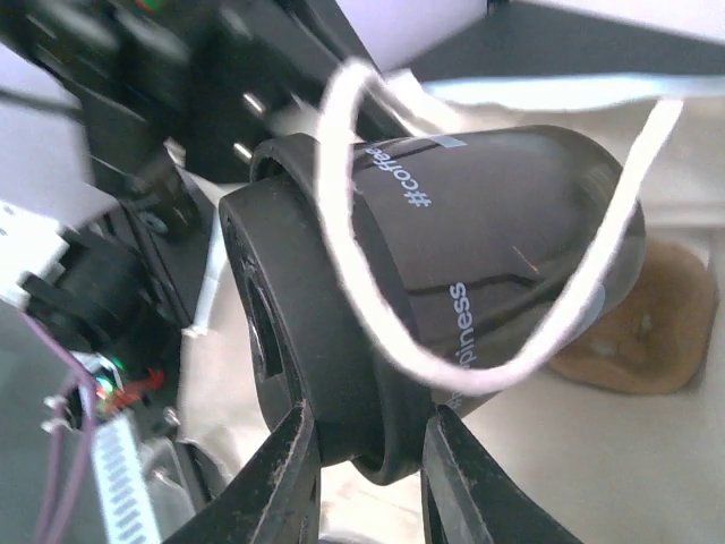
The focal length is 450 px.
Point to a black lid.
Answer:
(283,340)

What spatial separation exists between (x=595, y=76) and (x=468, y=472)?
65.0cm

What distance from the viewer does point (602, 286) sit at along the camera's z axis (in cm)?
12.6

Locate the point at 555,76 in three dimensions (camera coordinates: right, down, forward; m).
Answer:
(0.266, -0.265, 0.591)

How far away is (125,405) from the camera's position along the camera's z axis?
424 millimetres

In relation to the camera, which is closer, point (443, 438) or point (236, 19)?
point (443, 438)

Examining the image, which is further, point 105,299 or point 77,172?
point 77,172

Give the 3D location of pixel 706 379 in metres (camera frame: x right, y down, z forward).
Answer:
(0.250, 0.076, 0.315)

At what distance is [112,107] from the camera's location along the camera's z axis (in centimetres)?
13.2

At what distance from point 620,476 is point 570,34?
622mm

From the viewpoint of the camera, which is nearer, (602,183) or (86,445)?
(602,183)

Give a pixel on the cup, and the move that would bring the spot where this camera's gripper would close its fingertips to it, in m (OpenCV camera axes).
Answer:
(487,238), offset (0.025, -0.041, 0.001)

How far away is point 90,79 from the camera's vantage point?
0.421ft

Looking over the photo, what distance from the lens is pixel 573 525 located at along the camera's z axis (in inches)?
11.11

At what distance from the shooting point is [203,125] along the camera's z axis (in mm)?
148

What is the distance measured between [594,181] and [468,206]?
0.164 feet

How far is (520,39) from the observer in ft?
2.214

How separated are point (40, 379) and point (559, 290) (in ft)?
1.855

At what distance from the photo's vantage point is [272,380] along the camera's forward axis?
13.2cm
